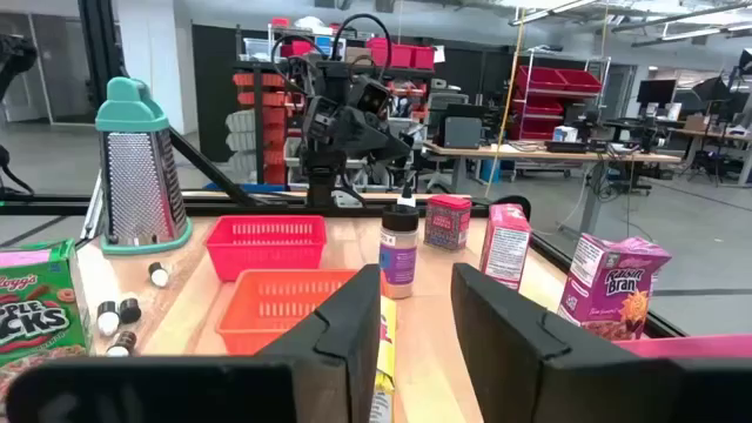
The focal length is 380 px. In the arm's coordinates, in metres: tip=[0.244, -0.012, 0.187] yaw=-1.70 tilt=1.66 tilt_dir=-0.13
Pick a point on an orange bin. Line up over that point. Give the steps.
Orange bin: at (277, 295)
Going straight down, the gripper lands: below the picture
Error right in the picture ≈ -0.111 m
Error up in the picture ≈ 0.272 m
Picture right, in the arm's axes = (cos(yaw), sin(yaw)) = (cos(-1.70), sin(-1.70)) = (-0.129, -0.992)
Picture up, in the arm's axes = (-sin(yaw), cos(yaw)) = (0.992, -0.129)
Move = error right × picture right + error up × picture up = -0.111 × (-0.129, -0.992) + 0.272 × (0.992, -0.129) = (0.284, 0.075) m
New position = tip + move = (0.244, -0.012) + (0.284, 0.075) = (0.528, 0.063) m
Distance to move = √(0.284² + 0.075²) = 0.294 m
Already lined up (within 0.02 m)? 0.294 ≥ 0.02, so no
